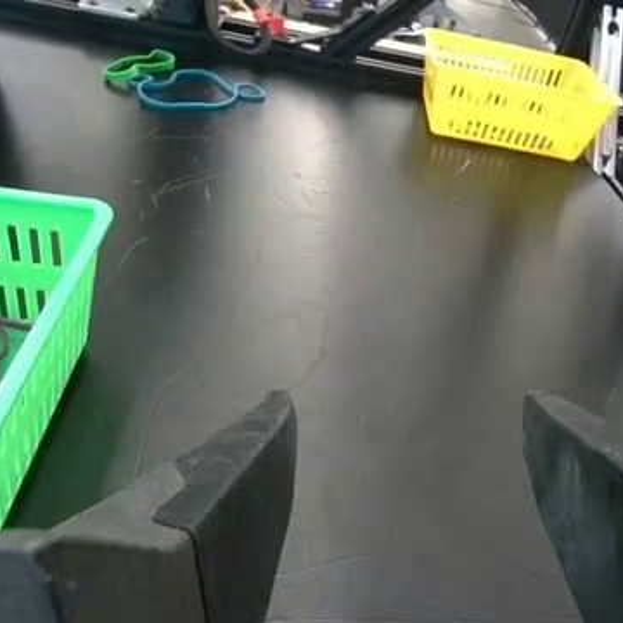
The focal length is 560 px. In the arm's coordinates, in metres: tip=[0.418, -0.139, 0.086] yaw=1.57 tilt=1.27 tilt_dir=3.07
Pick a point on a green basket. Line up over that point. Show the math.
Green basket: pixel (12, 371)
Spot straight below the gripper: (331, 611)
Offset right in the picture ≈ -0.090 m
Offset up in the picture ≈ 0.025 m
Picture right, in the arm's axes = (cos(yaw), sin(yaw)) = (cos(1.57), sin(1.57)) = (0.001, 1.000)
Picture up, in the arm's axes = (-sin(yaw), cos(yaw)) = (-1.000, 0.001)
Move = offset right · picture right + offset up · picture up = -0.090 · (0.001, 1.000) + 0.025 · (-1.000, 0.001) = (-0.025, -0.090) m
Goal = tip + move = (0.418, -0.139) + (-0.025, -0.090) = (0.393, -0.229) m
Distance to move = √((-0.025)² + (-0.090)²) = 0.093 m
Lined up before the move (within 0.02 m)? 0.093 ≥ 0.02, so no
